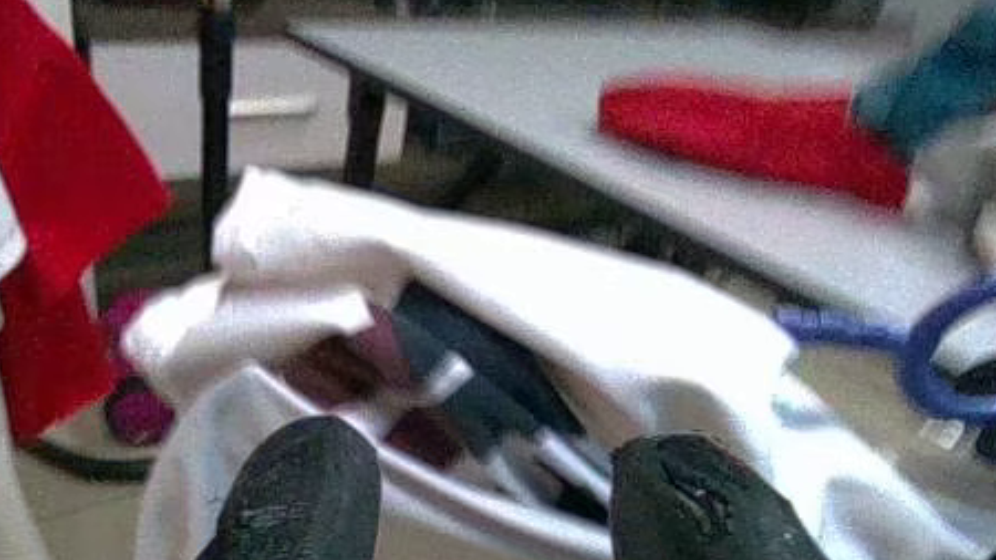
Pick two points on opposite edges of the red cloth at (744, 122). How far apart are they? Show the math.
Real span ~ 19.9 cm
Endpoints: (604, 91), (896, 156)
Span in the image = sqrt((896 - 604)**2 + (156 - 91)**2) = 299 px
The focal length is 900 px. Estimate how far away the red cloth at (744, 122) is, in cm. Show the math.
Depth = focal length * real span / span in the image = 900 * 19.9 / 299 = 59.9 cm
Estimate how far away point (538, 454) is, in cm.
21.8
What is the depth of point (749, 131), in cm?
59.3
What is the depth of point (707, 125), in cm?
60.1
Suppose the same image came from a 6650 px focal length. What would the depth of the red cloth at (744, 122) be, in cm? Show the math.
Depth = focal length * real span / span in the image = 6650 * 19.9 / 299 = 442.6 cm
